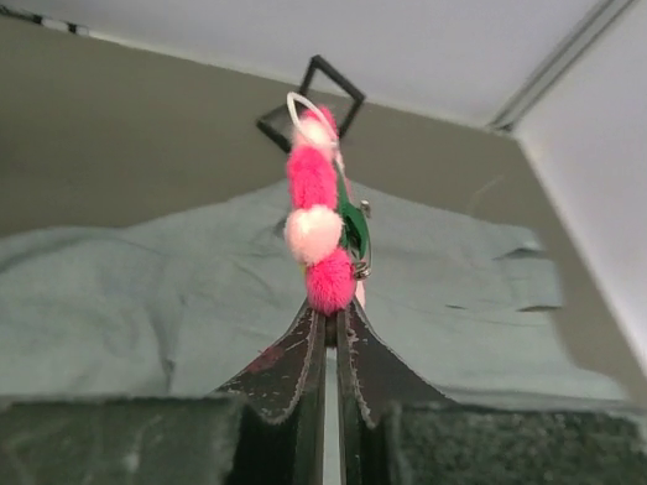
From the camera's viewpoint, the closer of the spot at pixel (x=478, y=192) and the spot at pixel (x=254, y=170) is the spot at pixel (x=254, y=170).
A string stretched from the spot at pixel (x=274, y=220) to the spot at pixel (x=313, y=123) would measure 26.6 cm.
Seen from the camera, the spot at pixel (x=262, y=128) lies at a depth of 50.2 cm.
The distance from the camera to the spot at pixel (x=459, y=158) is 64.7 cm.
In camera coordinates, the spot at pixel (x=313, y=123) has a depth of 13.5 cm.
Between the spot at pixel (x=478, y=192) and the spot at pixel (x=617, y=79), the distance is 26.0 cm.
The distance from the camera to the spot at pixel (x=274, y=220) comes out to 39.7 cm.
